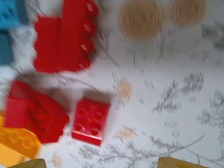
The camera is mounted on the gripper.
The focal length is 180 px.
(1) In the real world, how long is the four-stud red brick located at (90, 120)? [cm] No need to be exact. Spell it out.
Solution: four centimetres
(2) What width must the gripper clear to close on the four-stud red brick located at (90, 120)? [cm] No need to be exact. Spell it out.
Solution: three centimetres
